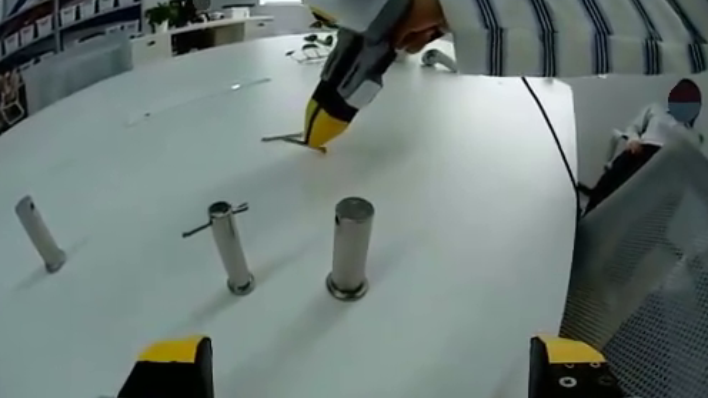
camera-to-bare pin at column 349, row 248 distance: 158 mm.
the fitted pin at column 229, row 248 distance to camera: 152 mm.
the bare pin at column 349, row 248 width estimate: 18 mm.
